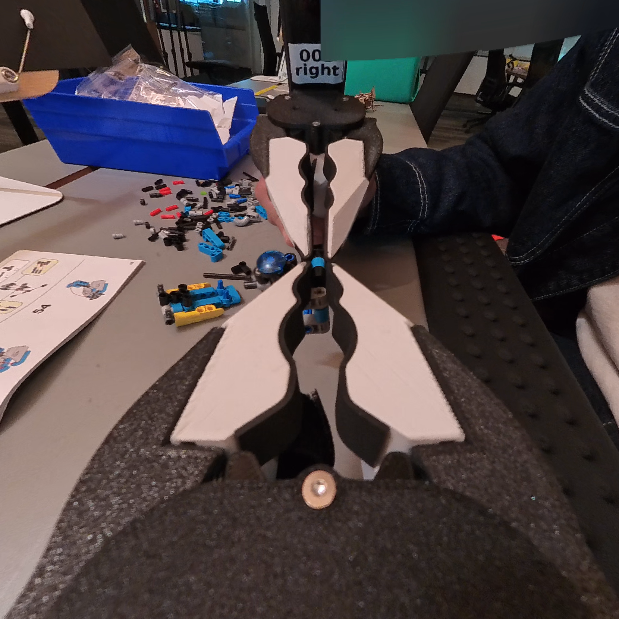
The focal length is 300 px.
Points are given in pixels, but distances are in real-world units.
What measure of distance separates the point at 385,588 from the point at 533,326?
0.897 ft

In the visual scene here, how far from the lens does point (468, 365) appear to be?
0.218m

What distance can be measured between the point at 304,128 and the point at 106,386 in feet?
0.741

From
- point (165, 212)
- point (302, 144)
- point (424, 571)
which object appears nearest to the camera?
point (424, 571)

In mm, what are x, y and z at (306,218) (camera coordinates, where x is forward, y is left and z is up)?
(162, 1, 50)

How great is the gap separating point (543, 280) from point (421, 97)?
101.1 centimetres

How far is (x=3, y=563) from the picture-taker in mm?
151

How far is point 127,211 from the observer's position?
393 mm

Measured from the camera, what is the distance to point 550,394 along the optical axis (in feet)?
0.659

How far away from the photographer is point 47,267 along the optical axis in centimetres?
30.2

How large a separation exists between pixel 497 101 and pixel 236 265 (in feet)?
15.807

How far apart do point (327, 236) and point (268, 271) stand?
39mm

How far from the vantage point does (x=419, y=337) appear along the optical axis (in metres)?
0.089

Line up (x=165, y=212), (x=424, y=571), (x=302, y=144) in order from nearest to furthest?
(x=424, y=571) → (x=302, y=144) → (x=165, y=212)

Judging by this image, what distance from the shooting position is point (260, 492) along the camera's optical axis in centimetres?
5.3

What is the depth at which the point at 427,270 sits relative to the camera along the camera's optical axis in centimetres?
31.4

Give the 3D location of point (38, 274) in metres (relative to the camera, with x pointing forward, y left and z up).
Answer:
(0.294, 0.254, 0.035)

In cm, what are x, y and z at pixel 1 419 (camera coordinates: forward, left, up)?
(19.8, 18.9, -6.6)

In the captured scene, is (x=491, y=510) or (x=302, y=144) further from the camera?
(x=302, y=144)

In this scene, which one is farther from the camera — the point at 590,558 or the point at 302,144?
the point at 302,144

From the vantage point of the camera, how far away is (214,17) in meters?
4.695

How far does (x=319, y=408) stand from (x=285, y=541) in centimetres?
16.1
